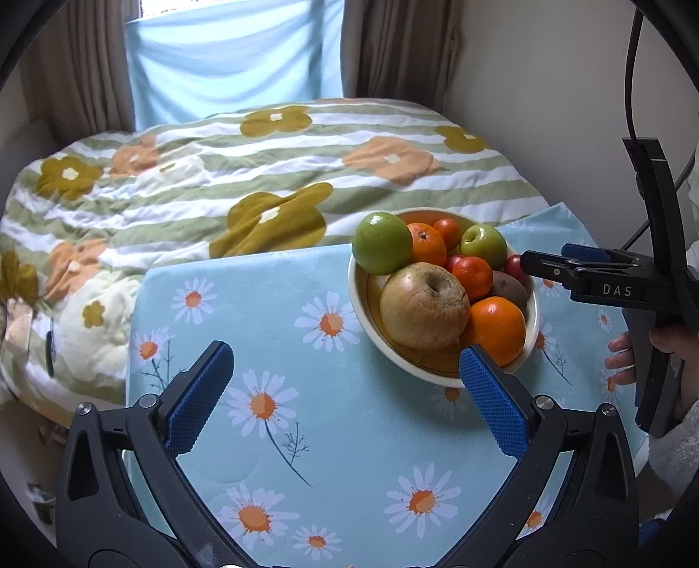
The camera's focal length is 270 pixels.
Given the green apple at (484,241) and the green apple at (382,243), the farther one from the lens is the green apple at (484,241).
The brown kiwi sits 0.223 m from the camera.
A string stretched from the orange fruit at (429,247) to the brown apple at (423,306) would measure 0.081 m.
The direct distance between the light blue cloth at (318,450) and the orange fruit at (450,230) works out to 0.247 m.
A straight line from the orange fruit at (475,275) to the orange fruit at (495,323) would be 0.047 m long.
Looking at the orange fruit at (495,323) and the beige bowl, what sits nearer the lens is the orange fruit.
